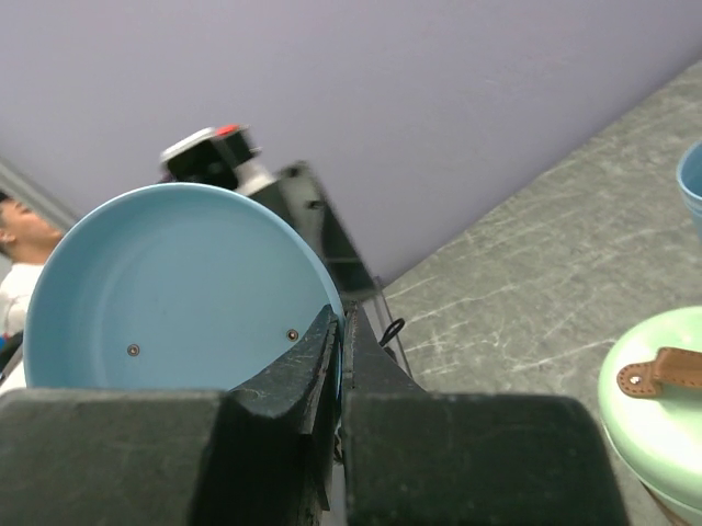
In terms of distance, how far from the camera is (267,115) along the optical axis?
656mm

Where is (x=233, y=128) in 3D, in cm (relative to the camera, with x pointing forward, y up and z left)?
(29.2, 9.0, 8.6)

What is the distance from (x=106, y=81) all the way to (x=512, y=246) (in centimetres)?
63.4

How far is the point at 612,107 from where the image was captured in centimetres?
71.7

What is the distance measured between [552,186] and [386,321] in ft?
1.119

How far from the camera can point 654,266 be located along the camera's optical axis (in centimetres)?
47.1

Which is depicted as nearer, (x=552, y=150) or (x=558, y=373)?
(x=558, y=373)

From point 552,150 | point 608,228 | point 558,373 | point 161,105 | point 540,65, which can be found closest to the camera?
point 558,373

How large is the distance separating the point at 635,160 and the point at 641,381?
0.489 meters

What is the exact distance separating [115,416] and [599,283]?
556 millimetres

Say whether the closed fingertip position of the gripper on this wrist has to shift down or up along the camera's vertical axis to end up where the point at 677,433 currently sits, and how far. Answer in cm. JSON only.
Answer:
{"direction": "down", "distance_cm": 6.7}

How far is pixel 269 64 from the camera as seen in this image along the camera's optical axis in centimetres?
62.5

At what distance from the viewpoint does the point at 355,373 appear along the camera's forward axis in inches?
3.39

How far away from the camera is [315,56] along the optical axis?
628mm

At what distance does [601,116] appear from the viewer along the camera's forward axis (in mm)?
721

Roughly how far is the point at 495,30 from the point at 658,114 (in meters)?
0.277

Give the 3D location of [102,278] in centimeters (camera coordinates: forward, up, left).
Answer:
(15.9, -0.7, 9.6)

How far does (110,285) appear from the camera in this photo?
6.32 inches

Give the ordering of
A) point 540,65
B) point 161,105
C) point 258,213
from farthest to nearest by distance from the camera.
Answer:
point 540,65 → point 161,105 → point 258,213

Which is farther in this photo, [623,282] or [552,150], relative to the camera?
[552,150]

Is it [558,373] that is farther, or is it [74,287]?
[558,373]

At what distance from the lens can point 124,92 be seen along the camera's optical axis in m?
0.617

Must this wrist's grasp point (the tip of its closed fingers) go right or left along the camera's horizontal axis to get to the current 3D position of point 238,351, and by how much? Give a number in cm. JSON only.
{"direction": "left", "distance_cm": 4.0}

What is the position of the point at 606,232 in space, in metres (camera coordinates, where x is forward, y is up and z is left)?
(0.547, 0.036, -0.315)

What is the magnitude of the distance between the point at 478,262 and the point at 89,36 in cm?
63.8

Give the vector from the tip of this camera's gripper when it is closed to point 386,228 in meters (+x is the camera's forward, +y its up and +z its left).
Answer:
(0.618, 0.076, -0.054)

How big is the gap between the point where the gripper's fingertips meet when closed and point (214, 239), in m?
0.053
